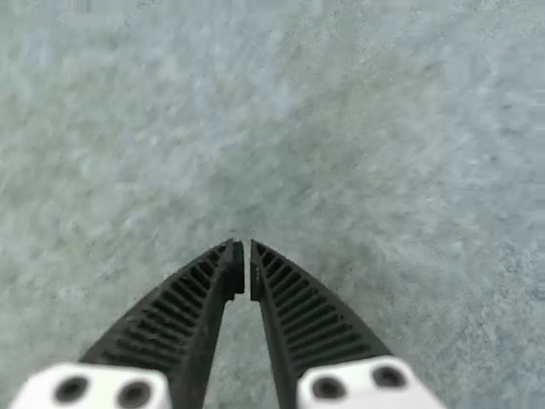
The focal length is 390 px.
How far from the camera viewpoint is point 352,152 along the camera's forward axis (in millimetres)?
193

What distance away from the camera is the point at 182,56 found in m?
0.196

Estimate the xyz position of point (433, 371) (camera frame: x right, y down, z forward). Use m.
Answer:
(0.074, 0.077, 0.174)

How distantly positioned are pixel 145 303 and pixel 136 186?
92 millimetres

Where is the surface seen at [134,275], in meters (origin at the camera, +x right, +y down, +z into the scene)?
(-0.059, 0.033, 0.171)

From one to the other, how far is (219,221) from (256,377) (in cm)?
6.9

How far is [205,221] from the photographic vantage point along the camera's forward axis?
179 millimetres

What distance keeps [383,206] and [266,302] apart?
10.2 cm

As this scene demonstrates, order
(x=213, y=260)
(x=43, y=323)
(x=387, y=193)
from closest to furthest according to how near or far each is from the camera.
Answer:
(x=213, y=260) < (x=43, y=323) < (x=387, y=193)

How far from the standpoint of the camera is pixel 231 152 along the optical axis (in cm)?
18.7

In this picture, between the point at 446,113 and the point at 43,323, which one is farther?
the point at 446,113

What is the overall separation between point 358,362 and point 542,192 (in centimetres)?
17.5

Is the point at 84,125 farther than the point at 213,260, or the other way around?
the point at 84,125

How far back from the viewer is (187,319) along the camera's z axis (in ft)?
0.318

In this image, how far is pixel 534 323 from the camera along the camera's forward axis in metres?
0.184

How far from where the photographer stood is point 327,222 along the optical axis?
18.4cm

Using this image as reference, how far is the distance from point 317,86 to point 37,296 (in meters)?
0.162

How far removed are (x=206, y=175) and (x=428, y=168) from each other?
111mm

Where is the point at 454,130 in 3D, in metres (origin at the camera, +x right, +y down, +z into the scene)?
(0.097, -0.036, 0.202)

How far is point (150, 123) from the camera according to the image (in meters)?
0.187

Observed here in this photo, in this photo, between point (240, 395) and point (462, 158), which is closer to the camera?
point (240, 395)

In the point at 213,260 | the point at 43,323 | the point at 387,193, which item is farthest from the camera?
the point at 387,193

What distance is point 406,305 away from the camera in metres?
0.180
